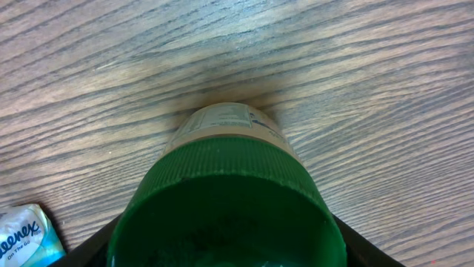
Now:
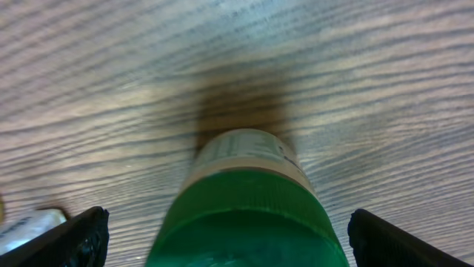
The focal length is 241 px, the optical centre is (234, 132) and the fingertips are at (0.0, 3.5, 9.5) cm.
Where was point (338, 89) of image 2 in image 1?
[319, 58]
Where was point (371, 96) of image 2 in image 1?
[352, 63]
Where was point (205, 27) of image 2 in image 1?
[181, 1]
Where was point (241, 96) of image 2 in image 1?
[222, 70]
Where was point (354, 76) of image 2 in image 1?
[334, 44]
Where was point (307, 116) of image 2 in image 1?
[290, 89]
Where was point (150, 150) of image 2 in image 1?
[132, 133]
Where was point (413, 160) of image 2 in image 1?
[398, 128]
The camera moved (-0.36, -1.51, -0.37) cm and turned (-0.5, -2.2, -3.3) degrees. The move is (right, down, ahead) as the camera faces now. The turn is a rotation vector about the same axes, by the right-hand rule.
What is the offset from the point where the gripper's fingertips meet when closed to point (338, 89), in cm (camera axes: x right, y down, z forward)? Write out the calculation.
Match in image 1: (319, 58)
Lens distortion: small
Without the rotation = (319, 58) rotated by (0.5, 2.2, 3.3) degrees = (334, 60)
Disparity in y = 60 - 89 = -29 px
Pixels from centre = 60 - 132 = -72 px
Depth = (focal length * move down - pixels from centre * move ahead) / disparity = (241 * (-1.51) - (-72) * (-0.37)) / (-29) = (-363.91 - 26.64) / (-29) = -390.55 / (-29) = 13.5 cm
Right of the camera = (x - centre x) * depth / focal length = (338 - 234) * 13.5 / 241 = 5.8 cm
Down from the camera = (y - centre y) * depth / focal length = (89 - 132) * 13.5 / 241 = -2.4 cm
Offset = (right, down, depth) - fingertips = (5.8, -2.4, 13.5) - (0.0, 3.5, 9.5) = (5.8, -5.9, 4.0) cm
Between the fingers? no
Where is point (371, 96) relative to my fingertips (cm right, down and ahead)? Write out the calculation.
Match in image 1: (352, 63)
Lens distortion: small
Without the rotation = (352, 63) rotated by (0.5, 2.2, 3.3) degrees = (368, 67)
Disparity in y = 67 - 96 = -29 px
Pixels from centre = 67 - 132 = -65 px
Depth = (focal length * move down - pixels from centre * move ahead) / disparity = (241 * (-1.51) - (-65) * (-0.37)) / (-29) = (-363.91 - 24.05) / (-29) = -387.96 / (-29) = 13.4 cm
Right of the camera = (x - centre x) * depth / focal length = (371 - 234) * 13.4 / 241 = 7.6 cm
Down from the camera = (y - centre y) * depth / focal length = (96 - 132) * 13.4 / 241 = -2.0 cm
Offset = (right, down, depth) - fingertips = (7.6, -2.0, 13.4) - (0.0, 3.5, 9.5) = (7.6, -5.5, 3.9) cm
Between the fingers? no
